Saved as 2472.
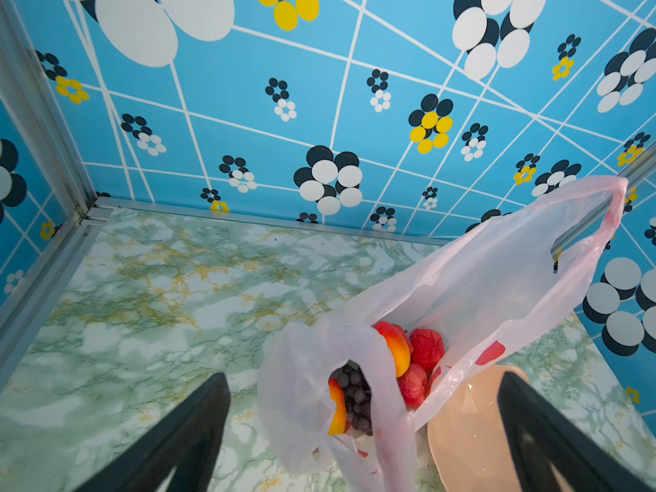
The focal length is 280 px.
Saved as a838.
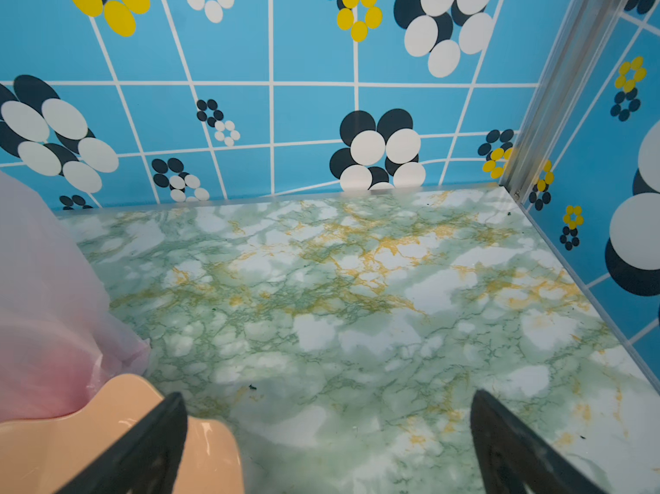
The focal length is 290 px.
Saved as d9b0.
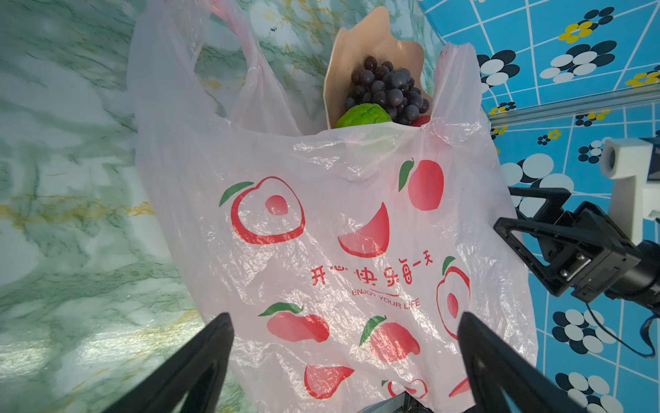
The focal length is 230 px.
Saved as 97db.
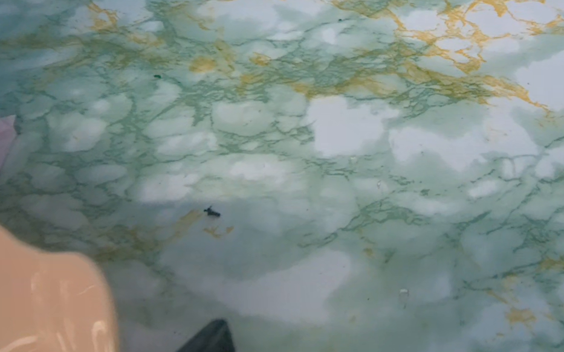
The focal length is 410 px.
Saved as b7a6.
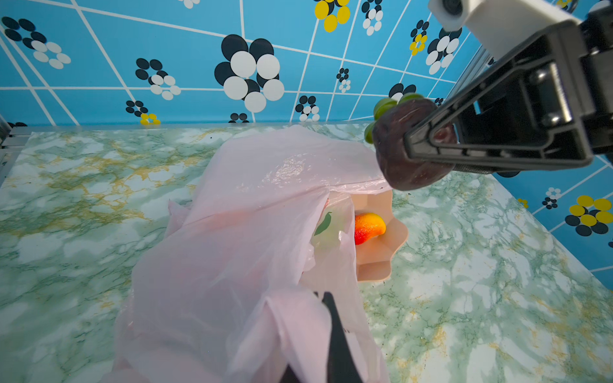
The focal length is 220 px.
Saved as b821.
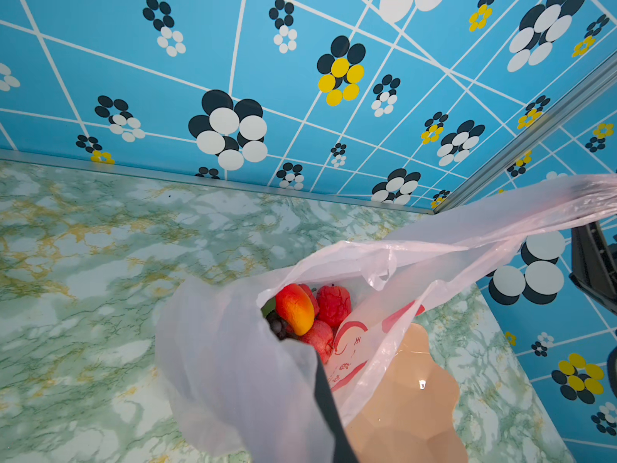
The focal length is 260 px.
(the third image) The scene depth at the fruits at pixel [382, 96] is 28 cm.
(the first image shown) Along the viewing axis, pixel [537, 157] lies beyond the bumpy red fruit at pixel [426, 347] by 10 cm.
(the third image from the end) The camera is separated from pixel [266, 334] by 19 cm.
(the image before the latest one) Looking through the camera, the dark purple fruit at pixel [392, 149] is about 14 cm away.
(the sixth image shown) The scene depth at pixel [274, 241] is 55 cm.
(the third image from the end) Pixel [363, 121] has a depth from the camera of 23 cm.
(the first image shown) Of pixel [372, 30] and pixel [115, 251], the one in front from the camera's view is pixel [372, 30].
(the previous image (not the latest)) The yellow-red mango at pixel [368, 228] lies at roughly 39 cm from the camera.
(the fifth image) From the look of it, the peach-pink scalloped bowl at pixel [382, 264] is 35 cm from the camera.
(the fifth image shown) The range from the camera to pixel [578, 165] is 10 cm.
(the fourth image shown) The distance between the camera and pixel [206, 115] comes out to 26 cm.
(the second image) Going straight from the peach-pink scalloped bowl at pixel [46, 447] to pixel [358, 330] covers 27 cm.
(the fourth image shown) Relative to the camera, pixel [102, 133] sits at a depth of 27 cm.
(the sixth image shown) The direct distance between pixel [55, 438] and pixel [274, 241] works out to 38 cm.
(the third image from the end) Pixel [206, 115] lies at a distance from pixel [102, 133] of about 5 cm.
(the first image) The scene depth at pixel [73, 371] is 42 cm.
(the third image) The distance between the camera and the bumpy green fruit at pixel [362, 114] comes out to 25 cm.
